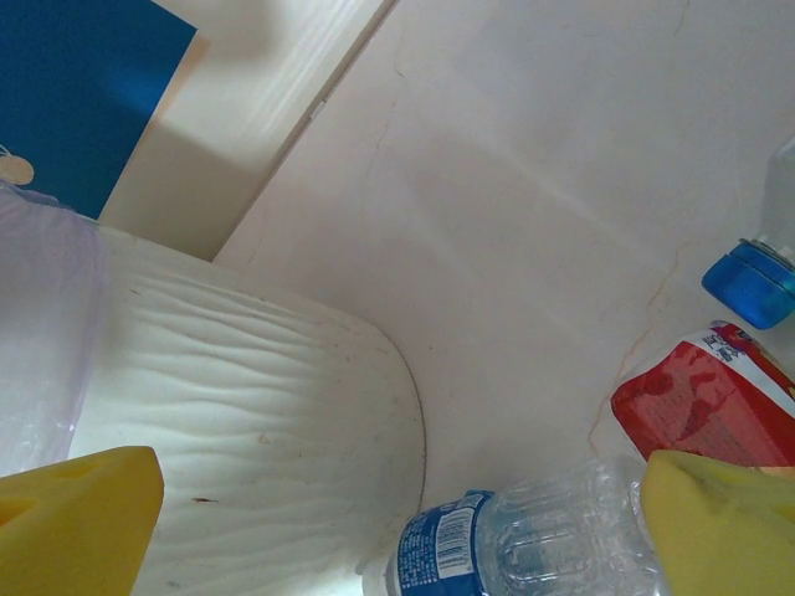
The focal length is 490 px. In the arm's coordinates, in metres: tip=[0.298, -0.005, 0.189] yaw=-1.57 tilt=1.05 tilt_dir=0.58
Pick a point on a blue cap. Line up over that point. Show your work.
Blue cap: at (750, 279)
Spot straight below the gripper: (678, 471)
Offset right in the image ≈ 0.047 m
Offset up in the image ≈ 0.066 m
Image right, in the arm's axes = (cos(yaw), sin(yaw)) = (cos(-1.57), sin(-1.57)) = (0.001, -1.000)
Image up, in the arm's axes = (-sin(yaw), cos(yaw)) = (1.000, 0.001)
Move = offset right × image right + offset up × image up = 0.047 × (0.001, -1.000) + 0.066 × (1.000, 0.001) = (0.066, -0.047) m
Target = tip + move = (0.298, -0.005) + (0.066, -0.047) = (0.364, -0.052) m
Length of the move = √(0.066² + (-0.047)²) = 0.081 m
Lined up before the move (within 0.02 m)? 0.081 ≥ 0.02, so no
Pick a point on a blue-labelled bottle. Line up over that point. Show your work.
Blue-labelled bottle: at (498, 546)
Spot straight below the gripper: (678, 471)
Offset right in the image ≈ -0.062 m
Offset up in the image ≈ -0.031 m
Image right, in the arm's axes = (cos(yaw), sin(yaw)) = (cos(-1.57), sin(-1.57)) = (0.001, -1.000)
Image up, in the arm's axes = (-sin(yaw), cos(yaw)) = (1.000, 0.001)
Move = offset right × image right + offset up × image up = -0.062 × (0.001, -1.000) + (-0.031) × (1.000, 0.001) = (-0.031, 0.062) m
Target = tip + move = (0.298, -0.005) + (-0.031, 0.062) = (0.267, 0.057) m
Length of the move = √((-0.031)² + 0.062²) = 0.069 m
Lined up before the move (within 0.02 m)? 0.069 ≥ 0.02, so no
